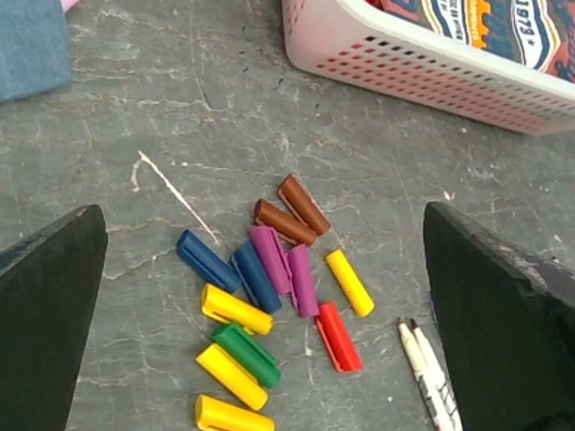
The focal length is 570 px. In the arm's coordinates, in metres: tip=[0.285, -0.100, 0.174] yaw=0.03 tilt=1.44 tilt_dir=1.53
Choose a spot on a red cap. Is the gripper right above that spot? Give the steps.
Red cap: at (342, 349)
Going straight down, the gripper lands at: (101, 339)
Offset right in the image ≈ 0.132 m
Offset up in the image ≈ 0.005 m
Image right, in the arm's axes = (cos(yaw), sin(yaw)) = (cos(0.03), sin(0.03)) = (1.000, 0.030)
Image up, in the arm's axes = (-sin(yaw), cos(yaw)) = (-0.030, 1.000)
Move = offset right · image right + offset up · image up = 0.132 · (1.000, 0.030) + 0.005 · (-0.030, 1.000) = (0.132, 0.009) m
Goal = tip + move = (0.285, -0.100) + (0.132, 0.009) = (0.417, -0.091) m
Distance to move = √(0.132² + 0.009²) = 0.132 m
Lined up (within 0.02 m)? 0.132 ≥ 0.02, so no
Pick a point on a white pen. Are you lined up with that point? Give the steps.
White pen: at (432, 396)
Going straight down, the gripper lands at: (101, 339)
Offset right in the image ≈ 0.200 m
Offset up in the image ≈ -0.015 m
Image right, in the arm's axes = (cos(yaw), sin(yaw)) = (cos(0.03), sin(0.03)) = (1.000, 0.030)
Image up, in the arm's axes = (-sin(yaw), cos(yaw)) = (-0.030, 1.000)
Move = offset right · image right + offset up · image up = 0.200 · (1.000, 0.030) + (-0.015) · (-0.030, 1.000) = (0.200, -0.009) m
Goal = tip + move = (0.285, -0.100) + (0.200, -0.009) = (0.485, -0.109) m
Distance to move = √(0.200² + (-0.009)²) = 0.200 m
Lined up (within 0.02 m)? 0.200 ≥ 0.02, so no
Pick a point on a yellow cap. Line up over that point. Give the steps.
Yellow cap: at (361, 304)
Going straight down, the gripper lands at: (101, 339)
Offset right in the image ≈ 0.147 m
Offset up in the image ≈ 0.033 m
Image right, in the arm's axes = (cos(yaw), sin(yaw)) = (cos(0.03), sin(0.03)) = (1.000, 0.030)
Image up, in the arm's axes = (-sin(yaw), cos(yaw)) = (-0.030, 1.000)
Move = offset right · image right + offset up · image up = 0.147 · (1.000, 0.030) + 0.033 · (-0.030, 1.000) = (0.146, 0.037) m
Goal = tip + move = (0.285, -0.100) + (0.146, 0.037) = (0.431, -0.063) m
Distance to move = √(0.146² + 0.037²) = 0.151 m
Lined up before moving (within 0.02 m)? 0.151 ≥ 0.02, so no
